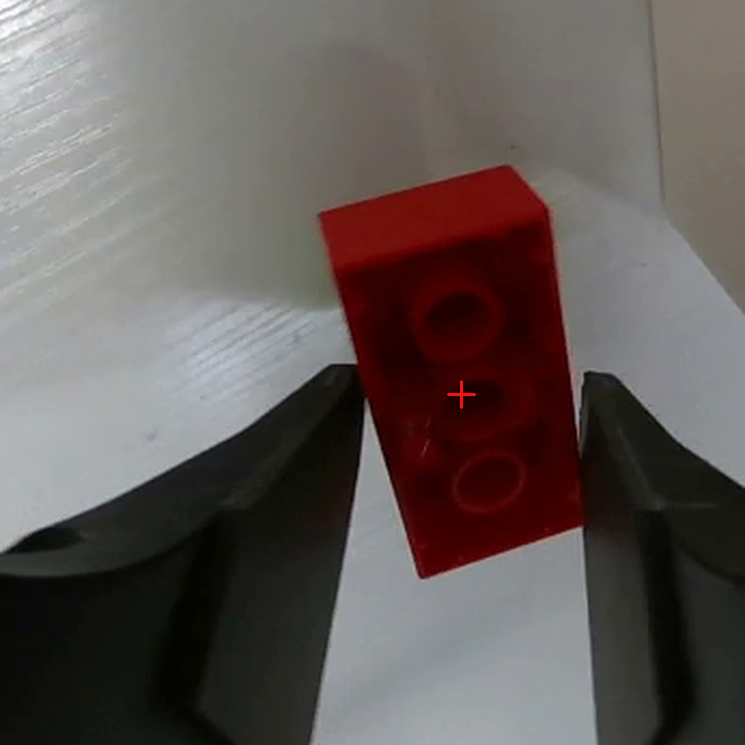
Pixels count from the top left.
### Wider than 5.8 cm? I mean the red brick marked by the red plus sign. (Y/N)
N

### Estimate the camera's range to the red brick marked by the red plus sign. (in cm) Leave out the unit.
13.5

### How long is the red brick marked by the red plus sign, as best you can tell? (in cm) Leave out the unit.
6.4

